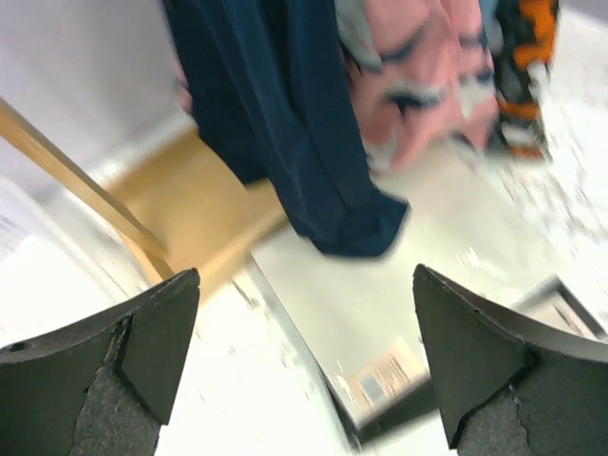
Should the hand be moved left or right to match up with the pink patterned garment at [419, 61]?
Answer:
right
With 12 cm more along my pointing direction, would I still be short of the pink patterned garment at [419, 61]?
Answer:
Yes.
